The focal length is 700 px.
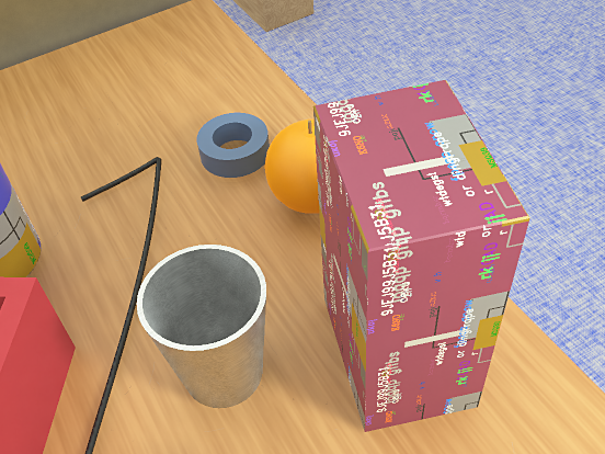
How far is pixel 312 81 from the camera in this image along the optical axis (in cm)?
170.4

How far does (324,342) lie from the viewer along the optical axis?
443 mm

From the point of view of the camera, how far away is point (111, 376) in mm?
430

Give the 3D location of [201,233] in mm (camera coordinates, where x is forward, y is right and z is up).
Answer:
(512, -75, -4)

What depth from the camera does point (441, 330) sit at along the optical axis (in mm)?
337

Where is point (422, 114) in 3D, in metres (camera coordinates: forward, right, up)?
(0.333, 0.056, 0.053)

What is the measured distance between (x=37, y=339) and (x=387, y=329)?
0.676 feet

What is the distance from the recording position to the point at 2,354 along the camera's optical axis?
14.21 inches

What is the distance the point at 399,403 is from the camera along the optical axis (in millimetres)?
383

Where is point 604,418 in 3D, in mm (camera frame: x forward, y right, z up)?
(400, 169, -108)

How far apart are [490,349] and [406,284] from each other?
8.6 cm

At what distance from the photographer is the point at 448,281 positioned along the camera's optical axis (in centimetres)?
30.8

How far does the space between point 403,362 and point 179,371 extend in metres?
0.12

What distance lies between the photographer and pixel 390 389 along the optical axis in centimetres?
37.0

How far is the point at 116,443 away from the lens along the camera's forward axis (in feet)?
1.33
